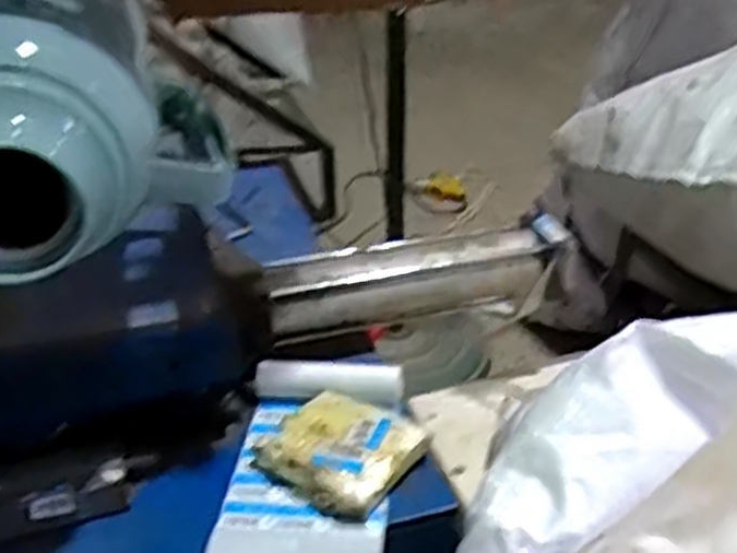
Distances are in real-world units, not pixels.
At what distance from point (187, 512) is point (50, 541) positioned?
0.286 feet

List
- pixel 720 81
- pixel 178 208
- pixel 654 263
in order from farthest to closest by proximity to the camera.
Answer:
pixel 654 263 > pixel 720 81 > pixel 178 208

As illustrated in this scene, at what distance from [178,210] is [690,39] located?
3.760 feet

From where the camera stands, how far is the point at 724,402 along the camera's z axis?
19.43 inches

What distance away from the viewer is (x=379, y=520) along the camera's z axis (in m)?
0.588

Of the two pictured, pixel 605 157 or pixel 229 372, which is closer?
pixel 229 372

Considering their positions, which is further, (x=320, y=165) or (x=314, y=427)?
(x=320, y=165)

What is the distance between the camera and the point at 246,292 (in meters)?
0.707

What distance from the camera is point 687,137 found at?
41.85 inches

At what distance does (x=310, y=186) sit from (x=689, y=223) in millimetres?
1421

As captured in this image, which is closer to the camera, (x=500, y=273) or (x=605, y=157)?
(x=500, y=273)

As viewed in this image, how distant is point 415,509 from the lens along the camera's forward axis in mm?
616

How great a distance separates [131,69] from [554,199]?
4.891 feet

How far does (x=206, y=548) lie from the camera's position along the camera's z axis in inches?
22.58

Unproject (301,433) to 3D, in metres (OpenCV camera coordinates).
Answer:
(-0.047, 0.112, 0.625)

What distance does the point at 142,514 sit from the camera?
60.5 centimetres

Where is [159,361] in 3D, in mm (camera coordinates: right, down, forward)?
(-144, 58, 611)

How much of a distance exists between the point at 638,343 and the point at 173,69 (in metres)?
0.429

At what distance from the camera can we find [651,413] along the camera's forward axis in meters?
0.458

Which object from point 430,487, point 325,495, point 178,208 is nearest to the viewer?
point 325,495

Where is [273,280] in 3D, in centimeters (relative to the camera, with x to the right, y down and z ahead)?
(-7.5, 0.3, 69.7)

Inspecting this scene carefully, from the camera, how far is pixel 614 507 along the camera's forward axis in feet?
1.466
